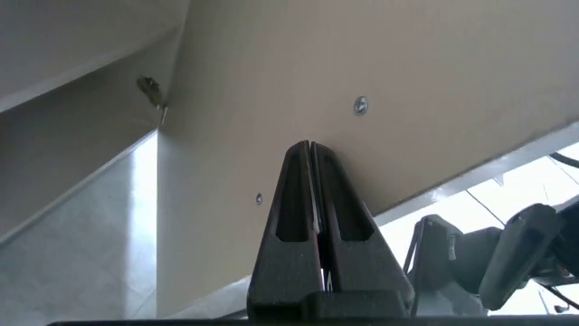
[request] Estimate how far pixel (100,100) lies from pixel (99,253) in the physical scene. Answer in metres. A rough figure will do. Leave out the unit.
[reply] 0.31
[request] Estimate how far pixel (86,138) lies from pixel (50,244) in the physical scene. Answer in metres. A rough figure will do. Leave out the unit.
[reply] 0.22
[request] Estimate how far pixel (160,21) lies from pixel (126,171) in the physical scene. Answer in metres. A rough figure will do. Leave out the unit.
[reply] 0.39
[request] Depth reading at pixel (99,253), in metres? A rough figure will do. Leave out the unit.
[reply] 0.60
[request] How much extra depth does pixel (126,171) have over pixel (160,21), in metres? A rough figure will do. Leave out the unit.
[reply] 0.26
